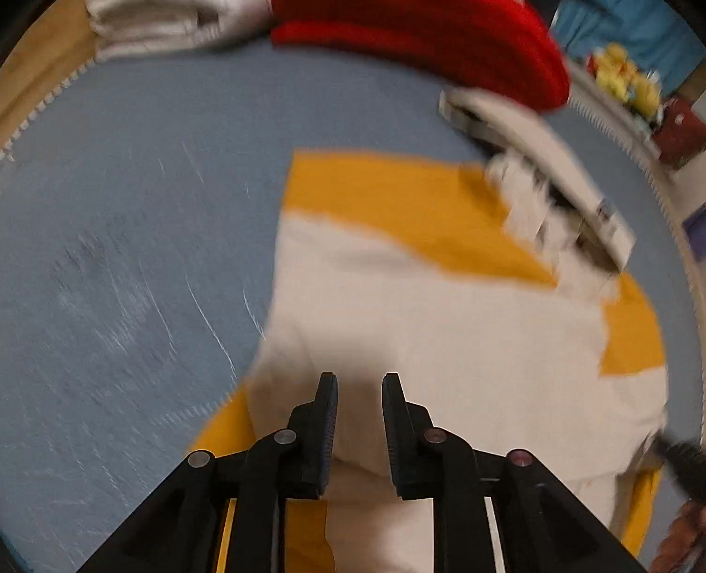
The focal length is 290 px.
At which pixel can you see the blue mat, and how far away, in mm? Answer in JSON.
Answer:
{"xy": [126, 198], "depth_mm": 229}

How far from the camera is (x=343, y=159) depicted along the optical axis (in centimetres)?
26.7

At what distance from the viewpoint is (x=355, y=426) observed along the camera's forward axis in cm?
17.1

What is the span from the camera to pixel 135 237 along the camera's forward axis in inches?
8.45

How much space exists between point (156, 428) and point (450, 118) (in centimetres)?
52.9

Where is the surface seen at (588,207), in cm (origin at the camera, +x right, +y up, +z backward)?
(29.6, 10.6, -26.0)

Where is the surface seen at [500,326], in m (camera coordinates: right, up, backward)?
(0.127, -0.034, -0.222)

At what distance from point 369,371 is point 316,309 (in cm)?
5.6

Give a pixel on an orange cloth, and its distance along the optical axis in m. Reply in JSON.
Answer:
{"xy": [398, 198], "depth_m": 0.259}

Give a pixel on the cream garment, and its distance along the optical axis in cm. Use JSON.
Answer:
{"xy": [431, 324], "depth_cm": 20.8}

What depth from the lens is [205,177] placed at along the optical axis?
0.254 m

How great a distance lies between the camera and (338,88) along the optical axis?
1.187 ft

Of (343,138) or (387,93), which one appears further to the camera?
(387,93)

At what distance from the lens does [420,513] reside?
154 millimetres

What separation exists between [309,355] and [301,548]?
145 millimetres

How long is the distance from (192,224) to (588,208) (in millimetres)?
447

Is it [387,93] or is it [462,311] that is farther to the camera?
[387,93]

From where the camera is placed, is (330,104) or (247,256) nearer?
(247,256)

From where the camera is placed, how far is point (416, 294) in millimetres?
213

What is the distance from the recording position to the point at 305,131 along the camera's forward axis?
30.5 centimetres
